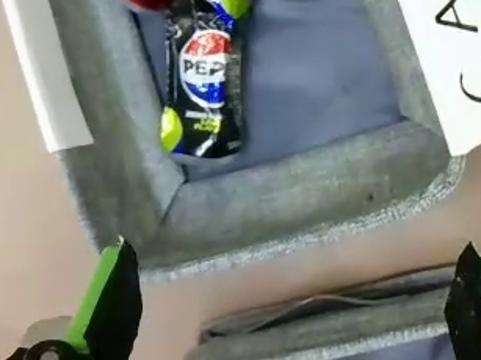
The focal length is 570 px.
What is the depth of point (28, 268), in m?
0.478
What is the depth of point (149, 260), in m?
0.344
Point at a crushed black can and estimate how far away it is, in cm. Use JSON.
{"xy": [209, 16], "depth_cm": 34.3}
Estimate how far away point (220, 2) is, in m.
0.342
